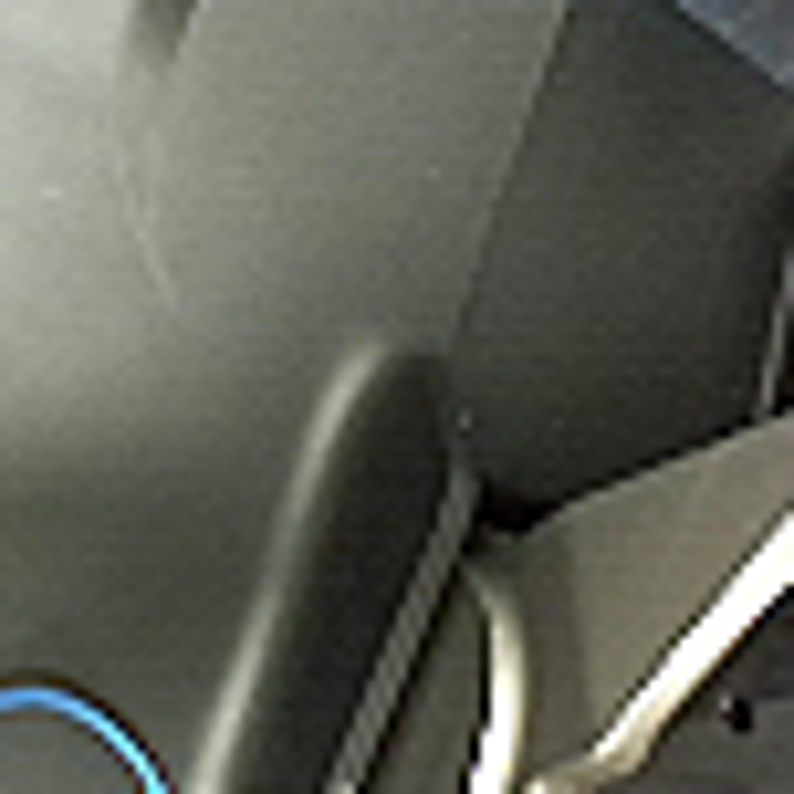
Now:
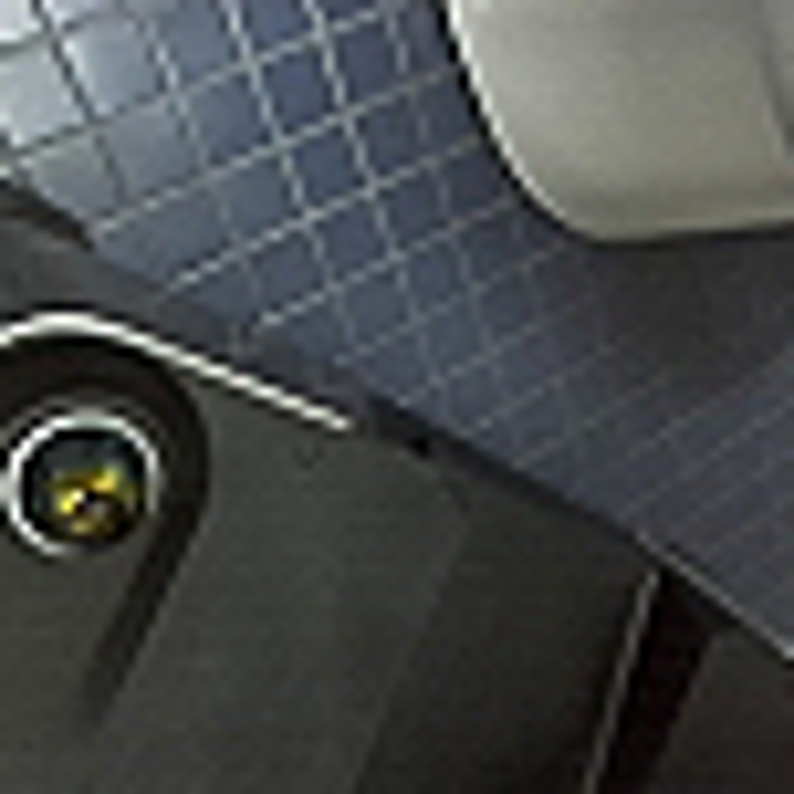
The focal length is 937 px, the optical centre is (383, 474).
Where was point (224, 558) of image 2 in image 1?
out of view
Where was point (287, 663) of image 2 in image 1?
[389, 47]
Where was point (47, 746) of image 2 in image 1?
[100, 82]
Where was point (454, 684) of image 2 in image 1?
[597, 199]
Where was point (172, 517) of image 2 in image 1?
out of view
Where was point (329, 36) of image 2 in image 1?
out of view
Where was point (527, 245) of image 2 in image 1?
out of view
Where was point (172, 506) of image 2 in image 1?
out of view
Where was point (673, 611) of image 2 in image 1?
out of view
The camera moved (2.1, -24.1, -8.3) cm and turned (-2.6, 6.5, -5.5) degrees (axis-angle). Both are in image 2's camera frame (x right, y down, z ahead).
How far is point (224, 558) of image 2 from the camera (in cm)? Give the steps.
In image 1: out of view, so can't triangulate
Estimated depth ≈ 37.1 cm
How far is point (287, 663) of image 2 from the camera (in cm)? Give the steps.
In image 1: (389, 47)
Lens distortion: small
Corrected for the turn = (389, 47) rotated by (2.6, -6.5, 5.5) degrees = (326, -9)
Disparity in y = -9 - 663 = -672 px
Pixels from centre = -9 - 474 = -483 px
Depth = (focal length * move down - pixels from centre * move ahead) / disparity = (937 * (-24.1) - (-483) * (-8.3)) / (-672) = (-22581.7 - 4008.9) / (-672) = -26590.6 / (-672) = 39.6 cm
